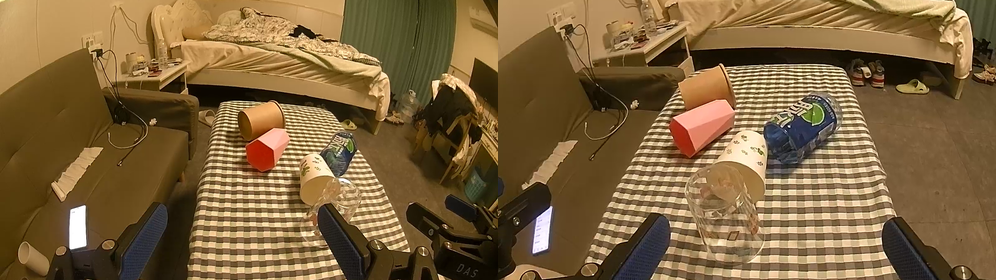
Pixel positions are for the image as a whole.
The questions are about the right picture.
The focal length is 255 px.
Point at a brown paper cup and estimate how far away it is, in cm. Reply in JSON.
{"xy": [706, 87], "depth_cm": 41.8}
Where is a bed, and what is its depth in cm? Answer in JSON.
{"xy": [818, 18], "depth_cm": 131.6}
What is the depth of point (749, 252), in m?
0.262
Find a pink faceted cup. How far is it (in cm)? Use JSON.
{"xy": [701, 127], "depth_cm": 36.3}
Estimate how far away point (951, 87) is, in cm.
145.7
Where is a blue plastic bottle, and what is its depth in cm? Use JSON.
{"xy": [803, 128], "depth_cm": 33.6}
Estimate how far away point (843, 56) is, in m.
1.663
